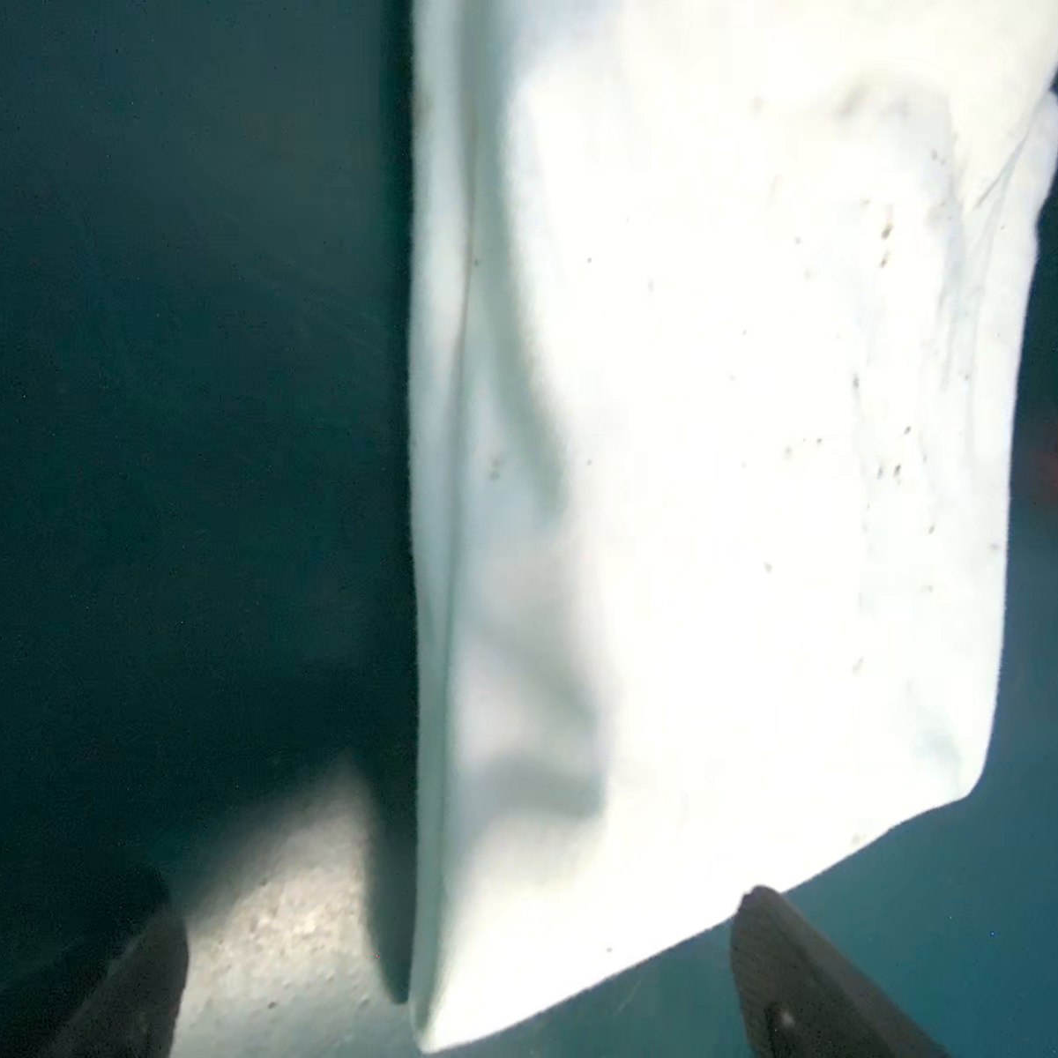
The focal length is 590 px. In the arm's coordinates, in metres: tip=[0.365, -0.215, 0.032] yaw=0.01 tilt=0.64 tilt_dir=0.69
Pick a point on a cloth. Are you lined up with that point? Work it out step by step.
Cloth: pixel (732, 196)
Spot straight below the gripper: (417, 863)
Error right in the picture ≈ 0.068 m
Error up in the picture ≈ 0.116 m
Picture right, in the arm's axes = (cos(yaw), sin(yaw)) = (cos(0.01), sin(0.01)) = (1.000, 0.010)
Picture up, in the arm's axes = (-sin(yaw), cos(yaw)) = (-0.010, 1.000)
Move = error right × picture right + error up × picture up = 0.068 × (1.000, 0.010) + 0.116 × (-0.010, 1.000) = (0.067, 0.117) m
New position = tip + move = (0.365, -0.215) + (0.067, 0.117) = (0.432, -0.098) m
Distance to move = √(0.067² + 0.117²) = 0.135 m
Lined up (within 0.02 m)? 0.135 ≥ 0.02, so no
